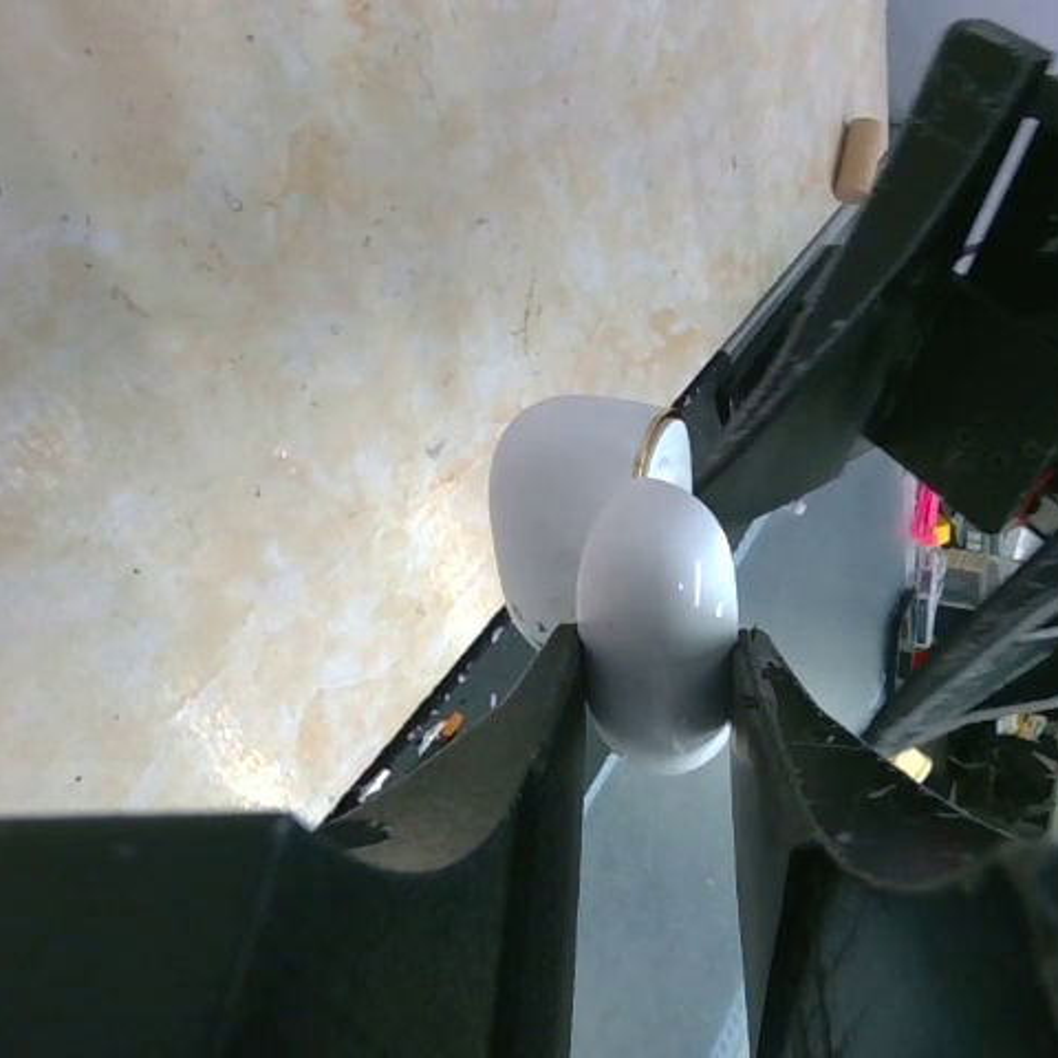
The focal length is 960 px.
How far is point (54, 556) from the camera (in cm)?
21.4
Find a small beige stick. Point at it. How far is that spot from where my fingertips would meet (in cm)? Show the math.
Where the fingertips would meet: at (663, 653), depth ≈ 14.9 cm
Small beige stick: at (865, 133), depth ≈ 64.6 cm
Ahead = object depth - fingertip depth = 64.6 - 14.9 = 49.7 cm
Right of the fingertips ≈ 13.7 cm
Down from the fingertips ≈ -28.9 cm
Total distance = sqrt(ahead^2 + right^2 + down^2) = sqrt(49.7^2 + 13.7^2 + (-28.9)^2) = 59.1 cm
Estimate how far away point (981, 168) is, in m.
0.19
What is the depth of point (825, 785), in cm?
8.7
